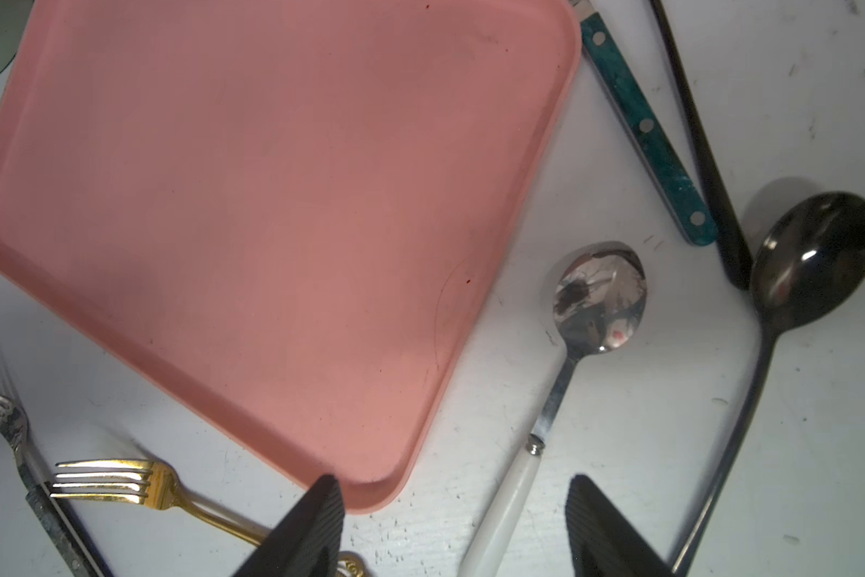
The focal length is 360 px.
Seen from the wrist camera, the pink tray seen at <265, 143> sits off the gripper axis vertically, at 0.062 meters up.
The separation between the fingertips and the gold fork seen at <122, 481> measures 0.269 meters.
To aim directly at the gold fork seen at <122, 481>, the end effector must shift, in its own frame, down.
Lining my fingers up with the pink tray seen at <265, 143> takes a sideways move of 0.117 meters to the left.
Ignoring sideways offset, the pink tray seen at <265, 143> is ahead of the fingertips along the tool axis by 0.174 meters.
